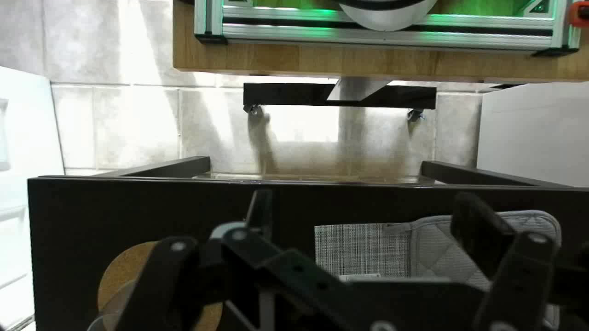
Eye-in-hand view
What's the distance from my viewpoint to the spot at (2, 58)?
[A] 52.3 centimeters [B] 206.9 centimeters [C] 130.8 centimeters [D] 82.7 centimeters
C
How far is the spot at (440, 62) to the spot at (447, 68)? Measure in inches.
0.5 inches
